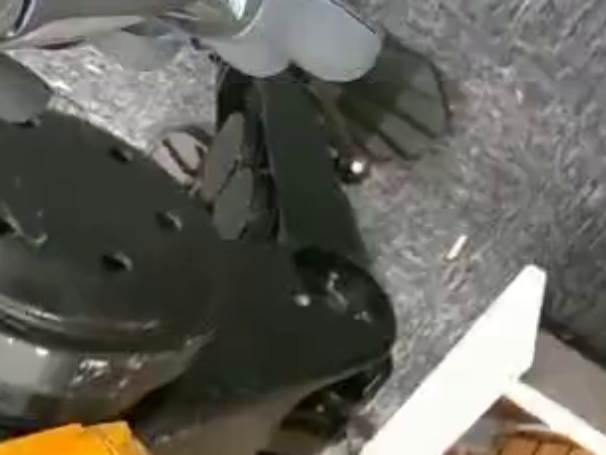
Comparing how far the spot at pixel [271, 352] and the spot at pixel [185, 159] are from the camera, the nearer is the spot at pixel [271, 352].
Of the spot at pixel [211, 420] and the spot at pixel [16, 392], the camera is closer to the spot at pixel [16, 392].
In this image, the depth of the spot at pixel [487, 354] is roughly 70 centimetres.
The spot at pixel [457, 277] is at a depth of 75 centimetres.
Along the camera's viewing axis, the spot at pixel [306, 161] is 47 centimetres out.
